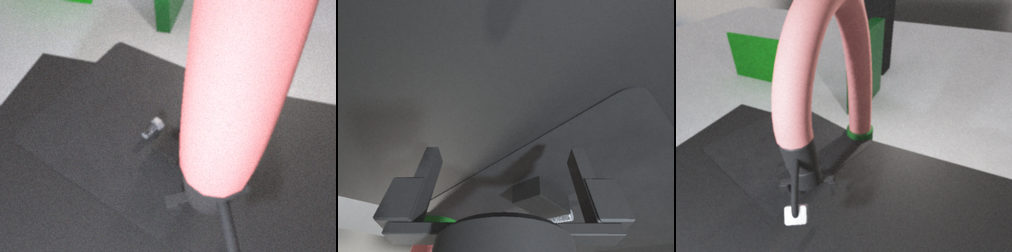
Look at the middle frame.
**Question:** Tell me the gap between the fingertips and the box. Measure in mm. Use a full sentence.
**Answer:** The Euclidean distance from the gripper fingertips to the box is 99 millimeters.

